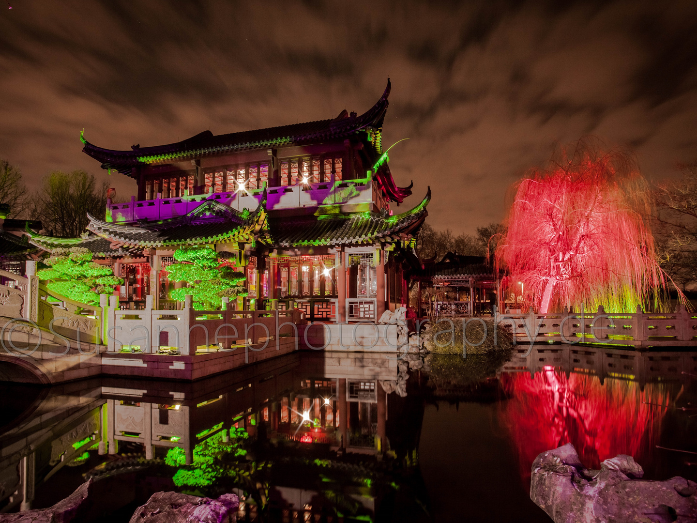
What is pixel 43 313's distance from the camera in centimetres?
817

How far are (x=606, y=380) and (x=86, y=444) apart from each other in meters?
10.1

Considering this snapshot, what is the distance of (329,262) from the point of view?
1600 centimetres

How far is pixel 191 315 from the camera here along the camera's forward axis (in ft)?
28.8

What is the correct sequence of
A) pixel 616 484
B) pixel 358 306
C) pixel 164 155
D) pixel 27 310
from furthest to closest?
pixel 164 155 > pixel 358 306 > pixel 27 310 > pixel 616 484

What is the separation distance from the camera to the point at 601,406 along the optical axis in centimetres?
697

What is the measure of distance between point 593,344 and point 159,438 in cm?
1583

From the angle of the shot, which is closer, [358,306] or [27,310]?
[27,310]

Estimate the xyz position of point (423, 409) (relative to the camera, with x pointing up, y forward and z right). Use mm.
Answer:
(-2484, 6751, 1257)

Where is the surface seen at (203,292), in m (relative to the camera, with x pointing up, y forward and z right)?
(-0.88, 11.08, -4.12)

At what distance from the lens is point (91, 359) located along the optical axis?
874cm

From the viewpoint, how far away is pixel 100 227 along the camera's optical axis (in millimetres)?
13414

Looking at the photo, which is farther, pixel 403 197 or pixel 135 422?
pixel 403 197

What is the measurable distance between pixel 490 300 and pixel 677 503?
30.3m

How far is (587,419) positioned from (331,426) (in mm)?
3890

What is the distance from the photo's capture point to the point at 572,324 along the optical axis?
1633 centimetres

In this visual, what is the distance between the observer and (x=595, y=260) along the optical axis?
49.3ft

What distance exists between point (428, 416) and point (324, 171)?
11.4 metres

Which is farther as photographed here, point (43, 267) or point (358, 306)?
point (43, 267)

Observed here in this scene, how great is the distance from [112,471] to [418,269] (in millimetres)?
19684

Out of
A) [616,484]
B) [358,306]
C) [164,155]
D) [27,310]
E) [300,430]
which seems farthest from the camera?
[164,155]

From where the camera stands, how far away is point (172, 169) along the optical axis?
17.0 meters

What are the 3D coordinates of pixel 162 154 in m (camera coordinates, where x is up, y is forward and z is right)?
(4.51, 16.43, -7.84)
